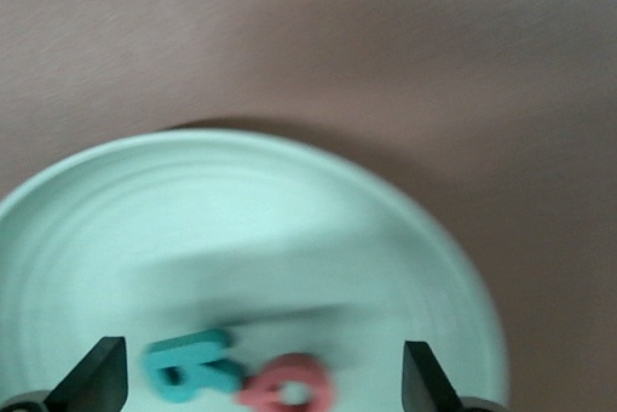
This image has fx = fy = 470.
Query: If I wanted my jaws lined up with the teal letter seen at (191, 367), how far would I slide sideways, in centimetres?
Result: 3.0 cm to the left.
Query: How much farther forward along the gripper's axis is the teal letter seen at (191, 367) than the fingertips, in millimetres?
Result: 18 mm.
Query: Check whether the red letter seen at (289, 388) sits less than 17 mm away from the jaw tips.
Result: No.
